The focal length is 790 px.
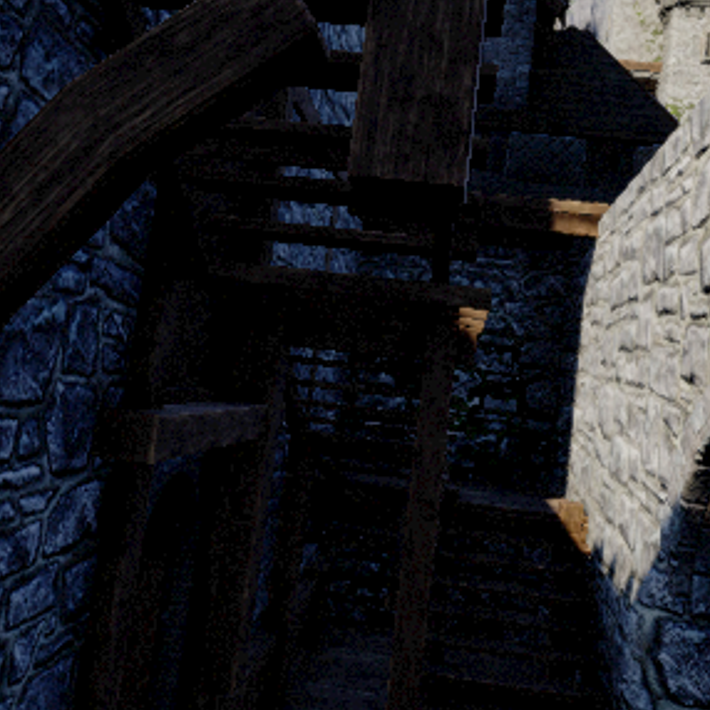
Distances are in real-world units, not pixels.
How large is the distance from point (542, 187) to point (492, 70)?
10743mm

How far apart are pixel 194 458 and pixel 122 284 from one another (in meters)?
2.35

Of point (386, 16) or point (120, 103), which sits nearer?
point (386, 16)

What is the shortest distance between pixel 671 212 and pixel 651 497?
2.35 metres

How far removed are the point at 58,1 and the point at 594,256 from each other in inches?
331

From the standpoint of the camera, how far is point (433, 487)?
249 inches

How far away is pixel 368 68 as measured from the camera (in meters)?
1.61

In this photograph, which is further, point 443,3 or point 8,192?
point 8,192

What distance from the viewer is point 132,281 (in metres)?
4.45

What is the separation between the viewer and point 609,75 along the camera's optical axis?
16.6m

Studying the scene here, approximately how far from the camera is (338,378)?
11.8 m

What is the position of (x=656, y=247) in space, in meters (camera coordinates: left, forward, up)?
(-2.70, 6.87, 0.98)

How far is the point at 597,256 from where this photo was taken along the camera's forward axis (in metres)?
10.2

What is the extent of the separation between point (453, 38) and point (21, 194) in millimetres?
1005

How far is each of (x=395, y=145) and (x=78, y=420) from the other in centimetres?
296

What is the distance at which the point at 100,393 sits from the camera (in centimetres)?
427

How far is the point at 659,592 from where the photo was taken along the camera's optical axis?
17.8 feet

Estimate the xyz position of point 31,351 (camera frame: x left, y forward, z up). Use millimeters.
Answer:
(1386, 3543, 37)

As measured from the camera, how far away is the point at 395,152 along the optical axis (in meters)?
1.59

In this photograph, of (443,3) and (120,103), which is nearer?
(443,3)

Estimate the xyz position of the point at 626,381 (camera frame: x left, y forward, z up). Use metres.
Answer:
(-2.67, 7.66, -0.23)
